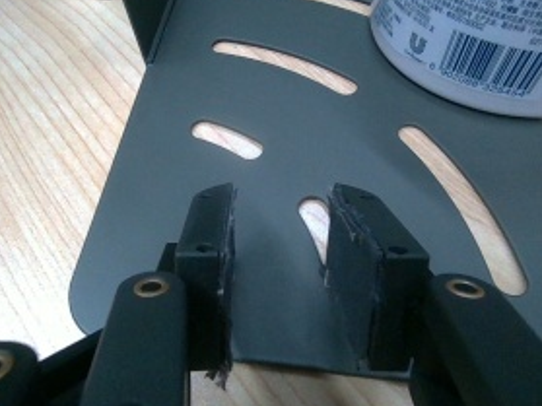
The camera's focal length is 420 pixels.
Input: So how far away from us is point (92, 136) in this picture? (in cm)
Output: That's 13.9cm.
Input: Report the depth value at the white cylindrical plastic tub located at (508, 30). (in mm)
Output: Looks like 110mm.
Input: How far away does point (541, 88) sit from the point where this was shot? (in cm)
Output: 12.2cm, roughly.
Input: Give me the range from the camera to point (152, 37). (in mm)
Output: I'd say 156mm.
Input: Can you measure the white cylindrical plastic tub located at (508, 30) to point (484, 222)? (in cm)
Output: Roughly 4.9cm in a straight line.
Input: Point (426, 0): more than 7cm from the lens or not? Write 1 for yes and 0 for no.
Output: 1
